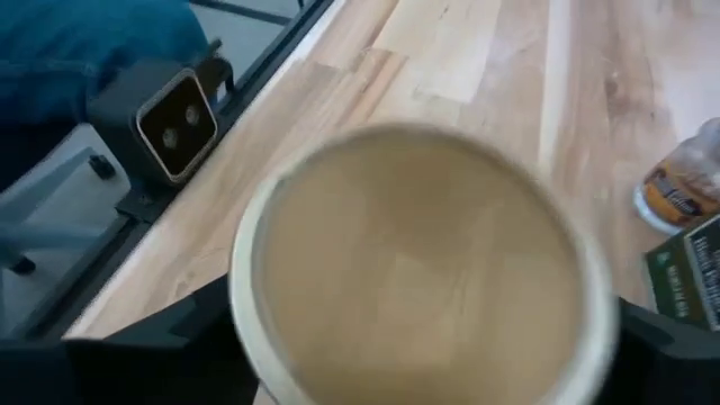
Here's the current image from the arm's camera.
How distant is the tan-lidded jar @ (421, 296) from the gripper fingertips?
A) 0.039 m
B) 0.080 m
A)
